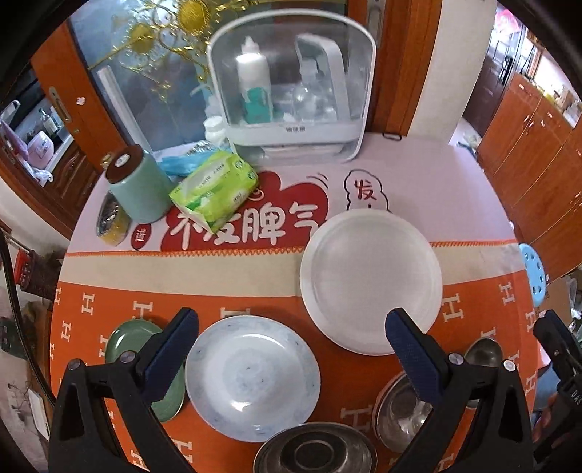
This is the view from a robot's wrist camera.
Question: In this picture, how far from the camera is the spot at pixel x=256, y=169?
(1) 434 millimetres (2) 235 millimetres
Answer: 1

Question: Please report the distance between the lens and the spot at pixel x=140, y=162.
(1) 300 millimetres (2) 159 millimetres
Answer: 1

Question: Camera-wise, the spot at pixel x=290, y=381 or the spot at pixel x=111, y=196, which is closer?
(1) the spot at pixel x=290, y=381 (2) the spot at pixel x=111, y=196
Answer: 1

